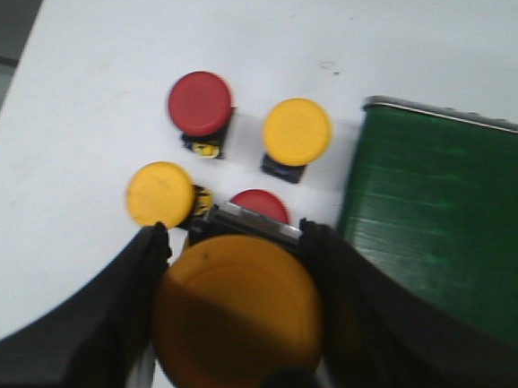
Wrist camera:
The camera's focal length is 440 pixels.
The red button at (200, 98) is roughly 3.6 cm across.
